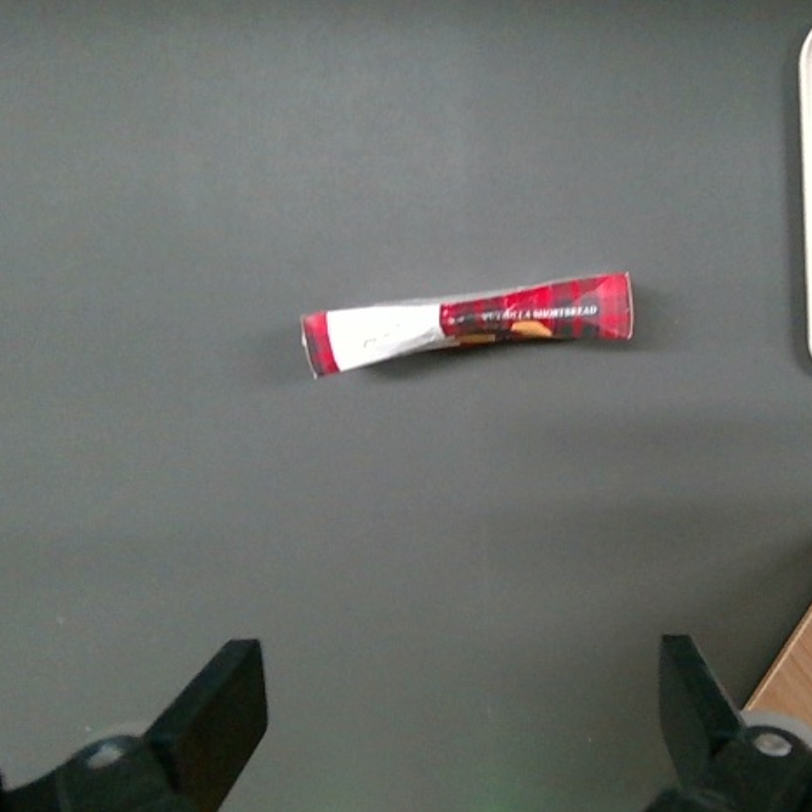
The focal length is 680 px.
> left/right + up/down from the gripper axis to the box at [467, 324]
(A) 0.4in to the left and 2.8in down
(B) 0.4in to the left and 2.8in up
B
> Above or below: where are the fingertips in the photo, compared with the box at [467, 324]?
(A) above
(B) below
B
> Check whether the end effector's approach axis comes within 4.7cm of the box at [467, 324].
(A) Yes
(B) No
B
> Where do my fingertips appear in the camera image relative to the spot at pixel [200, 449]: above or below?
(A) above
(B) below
B
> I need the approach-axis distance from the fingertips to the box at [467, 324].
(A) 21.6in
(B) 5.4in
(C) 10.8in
C
